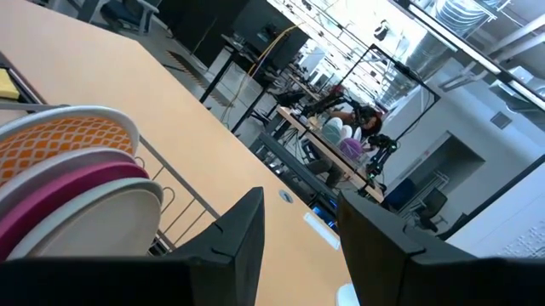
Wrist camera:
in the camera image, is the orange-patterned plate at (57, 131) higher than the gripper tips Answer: Yes.
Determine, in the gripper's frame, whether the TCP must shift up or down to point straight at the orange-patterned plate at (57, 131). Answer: Down.
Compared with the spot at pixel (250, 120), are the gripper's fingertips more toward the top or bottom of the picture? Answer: Bottom.
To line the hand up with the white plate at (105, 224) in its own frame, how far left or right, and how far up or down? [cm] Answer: Left by 20.0 centimeters and down by 12.4 centimeters.
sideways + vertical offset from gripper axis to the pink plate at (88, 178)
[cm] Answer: Left by 20.8 centimeters and down by 6.8 centimeters.
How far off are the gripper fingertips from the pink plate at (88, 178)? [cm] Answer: 27.3 centimeters.
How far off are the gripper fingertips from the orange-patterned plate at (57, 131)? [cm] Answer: 32.2 centimeters.
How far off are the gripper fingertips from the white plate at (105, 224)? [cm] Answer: 28.4 centimeters.
